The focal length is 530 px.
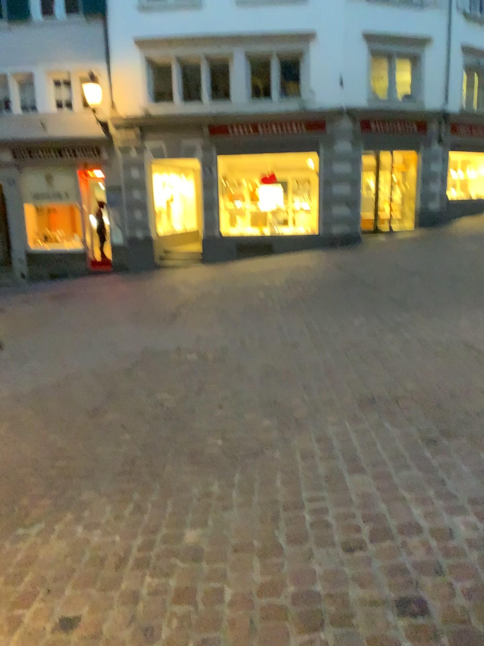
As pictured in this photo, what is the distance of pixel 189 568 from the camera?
203 centimetres

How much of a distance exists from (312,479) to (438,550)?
74 cm

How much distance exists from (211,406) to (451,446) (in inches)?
65.5

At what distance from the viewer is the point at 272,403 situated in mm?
3617

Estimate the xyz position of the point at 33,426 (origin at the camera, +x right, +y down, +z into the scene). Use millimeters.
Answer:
(-1503, 798, 3855)

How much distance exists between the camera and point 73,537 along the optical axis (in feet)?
7.72

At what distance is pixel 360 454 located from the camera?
2705 millimetres

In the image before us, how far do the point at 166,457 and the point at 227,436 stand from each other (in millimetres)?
381

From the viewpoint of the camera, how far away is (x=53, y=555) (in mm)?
2248

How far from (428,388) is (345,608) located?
2023 mm

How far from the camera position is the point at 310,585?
6.01 ft

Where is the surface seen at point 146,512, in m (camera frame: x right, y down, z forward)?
(-0.44, 0.91, 2.48)

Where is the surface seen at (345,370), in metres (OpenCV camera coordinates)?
(0.80, 0.42, 4.07)

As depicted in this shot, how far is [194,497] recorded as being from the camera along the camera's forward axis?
101 inches

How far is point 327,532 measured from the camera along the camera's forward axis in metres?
2.10

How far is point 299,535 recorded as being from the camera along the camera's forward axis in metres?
2.12

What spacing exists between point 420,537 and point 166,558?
982 millimetres
